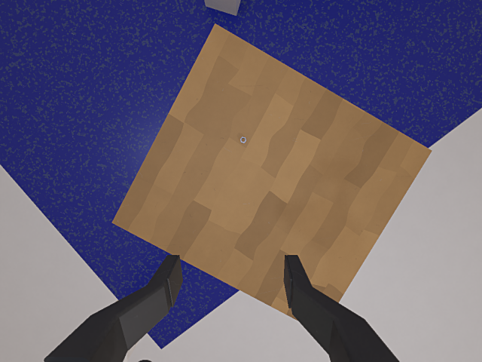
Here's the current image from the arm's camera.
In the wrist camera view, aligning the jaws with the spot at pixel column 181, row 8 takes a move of 0.11 m to the left and 0.22 m up.
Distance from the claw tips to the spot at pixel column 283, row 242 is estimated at 0.32 m.
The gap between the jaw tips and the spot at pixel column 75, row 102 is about 0.43 m.
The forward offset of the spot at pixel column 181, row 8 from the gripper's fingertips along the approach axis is 0.35 m.
